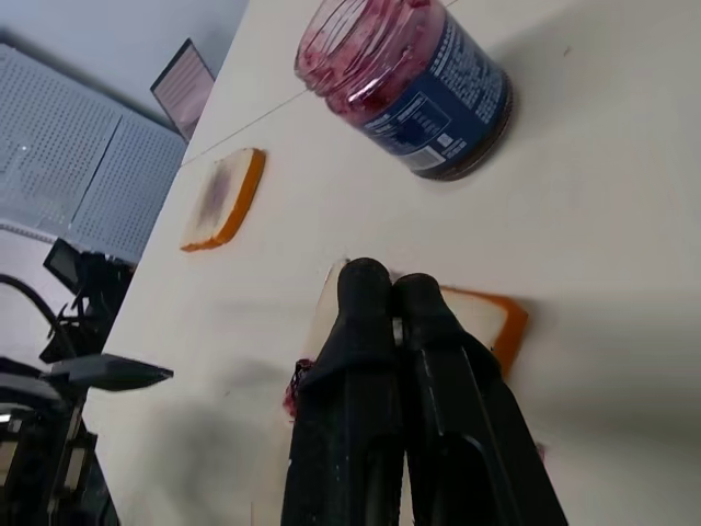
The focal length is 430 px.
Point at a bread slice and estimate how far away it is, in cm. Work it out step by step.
Position in the image: (225, 199)
Edge pixels: (205, 248), (245, 149)
Size in pixels = sqrt((245 - 205)^2 + (248 - 149)^2) = 107 px
Physical size ≈ 10.6 cm
Distance from the camera = focal length * physical size / size in pixels = 430 * 10.6 / 107 = 42.6 cm
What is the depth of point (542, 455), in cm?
12.8
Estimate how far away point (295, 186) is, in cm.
33.8
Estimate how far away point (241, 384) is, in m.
0.285
